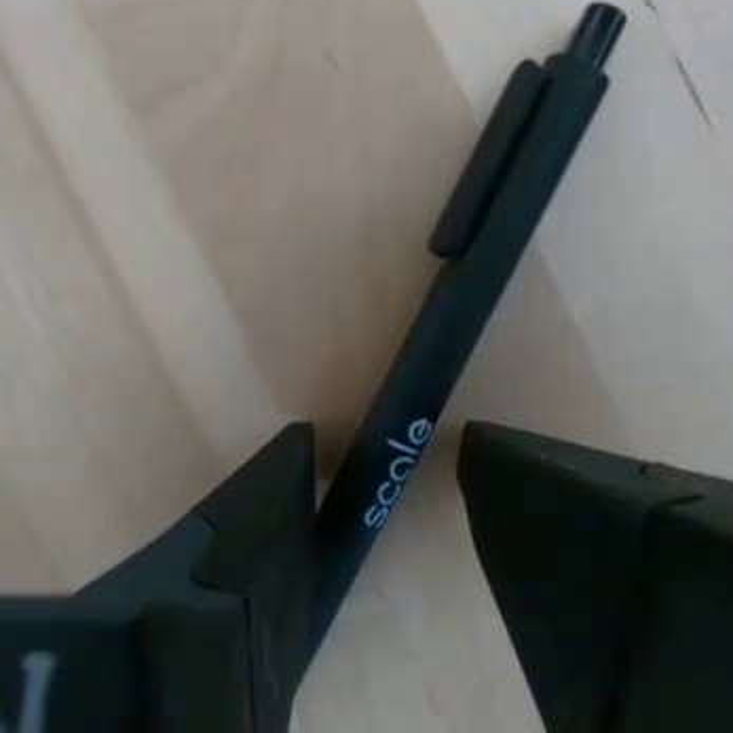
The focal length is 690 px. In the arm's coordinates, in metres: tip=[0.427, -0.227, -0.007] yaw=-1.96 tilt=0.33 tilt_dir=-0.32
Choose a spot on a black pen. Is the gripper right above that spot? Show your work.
Black pen: at (459, 320)
Spot straight below the gripper: (389, 468)
Offset right in the image ≈ 0.010 m
Offset up in the image ≈ 0.023 m
Image right, in the arm's axes = (cos(yaw), sin(yaw)) = (cos(-1.96), sin(-1.96)) = (-0.379, -0.925)
Image up, in the arm's axes = (-sin(yaw), cos(yaw)) = (0.925, -0.379)
Move = offset right × image right + offset up × image up = 0.010 × (-0.379, -0.925) + 0.023 × (0.925, -0.379) = (0.017, -0.018) m
New position = tip + move = (0.427, -0.227) + (0.017, -0.018) = (0.444, -0.245) m
Length of the move = √(0.017² + (-0.018)²) = 0.025 m
Lined up (within 0.02 m)? 0.025 ≥ 0.02, so no
